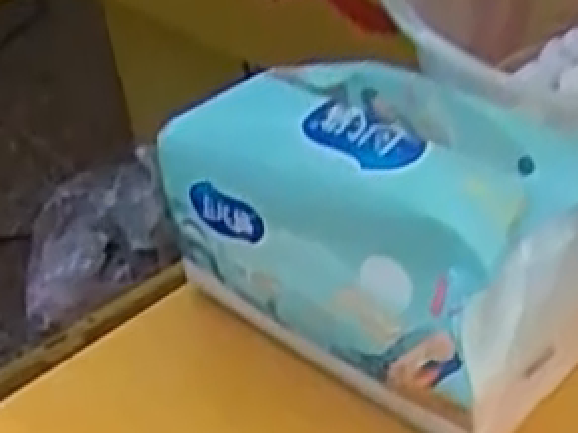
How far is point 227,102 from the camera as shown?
1.326 ft

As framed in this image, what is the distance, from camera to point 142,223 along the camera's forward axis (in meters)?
1.208

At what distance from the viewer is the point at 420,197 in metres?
0.353

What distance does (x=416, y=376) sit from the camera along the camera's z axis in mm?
363

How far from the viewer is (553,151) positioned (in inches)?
14.20

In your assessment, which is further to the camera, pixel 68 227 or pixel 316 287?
pixel 68 227

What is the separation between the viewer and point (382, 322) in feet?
1.216

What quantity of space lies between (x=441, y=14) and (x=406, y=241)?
17.25 inches

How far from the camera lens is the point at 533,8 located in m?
0.752

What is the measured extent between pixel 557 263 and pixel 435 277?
0.128ft

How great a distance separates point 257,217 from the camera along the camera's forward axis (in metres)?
0.388

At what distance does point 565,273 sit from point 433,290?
4.5cm

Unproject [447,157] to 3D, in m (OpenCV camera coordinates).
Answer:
(0.049, -0.018, 0.355)

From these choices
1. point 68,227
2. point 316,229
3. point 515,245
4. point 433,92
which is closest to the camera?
point 515,245

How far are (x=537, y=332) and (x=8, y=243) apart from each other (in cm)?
104.6

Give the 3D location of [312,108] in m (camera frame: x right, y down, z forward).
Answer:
(0.008, -0.036, 0.387)

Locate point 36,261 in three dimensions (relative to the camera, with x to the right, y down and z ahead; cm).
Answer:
(-25.2, 4.5, 118.3)

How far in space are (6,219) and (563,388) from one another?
1.024 m

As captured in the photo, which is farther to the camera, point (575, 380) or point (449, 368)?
point (575, 380)

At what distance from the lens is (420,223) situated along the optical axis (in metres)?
0.353

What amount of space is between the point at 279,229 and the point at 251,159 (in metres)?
0.025

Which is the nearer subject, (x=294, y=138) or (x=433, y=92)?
(x=294, y=138)

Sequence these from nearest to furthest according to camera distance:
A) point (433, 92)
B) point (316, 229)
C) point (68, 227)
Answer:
point (316, 229) → point (433, 92) → point (68, 227)
